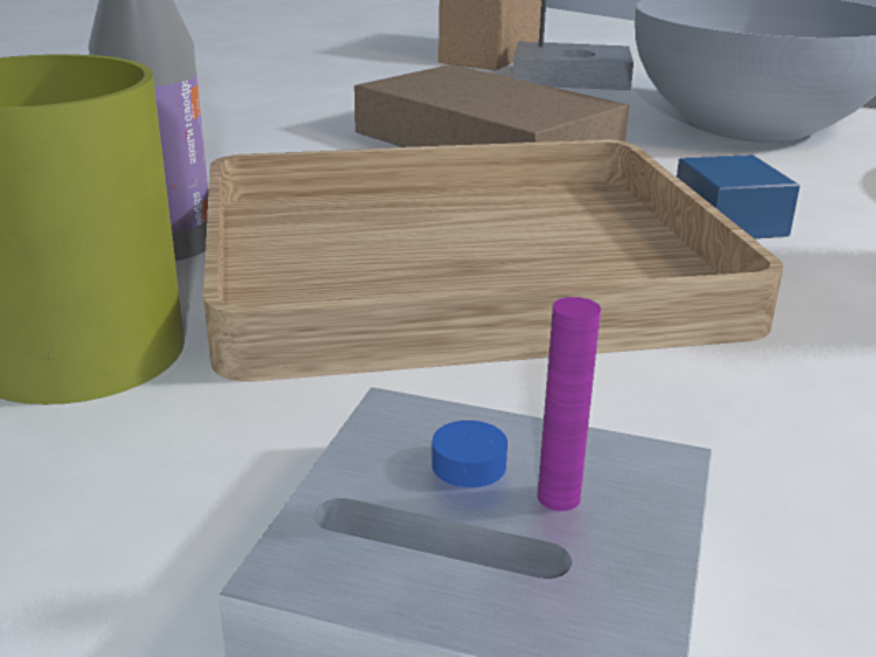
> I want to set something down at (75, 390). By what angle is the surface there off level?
90 degrees
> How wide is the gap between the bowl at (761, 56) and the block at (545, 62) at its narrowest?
4.4 centimeters
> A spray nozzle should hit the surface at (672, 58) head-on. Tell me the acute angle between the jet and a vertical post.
76 degrees
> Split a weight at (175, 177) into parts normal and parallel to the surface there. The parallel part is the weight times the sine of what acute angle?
90 degrees
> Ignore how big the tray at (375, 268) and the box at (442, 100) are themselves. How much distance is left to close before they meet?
0.5 centimeters
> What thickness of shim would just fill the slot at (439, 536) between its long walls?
1.5 centimeters
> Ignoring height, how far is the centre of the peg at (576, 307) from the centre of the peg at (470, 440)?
3.0 centimeters
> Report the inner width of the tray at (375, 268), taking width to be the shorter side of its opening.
18.8 centimeters
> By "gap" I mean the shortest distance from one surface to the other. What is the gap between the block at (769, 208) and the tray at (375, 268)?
1.5 centimeters
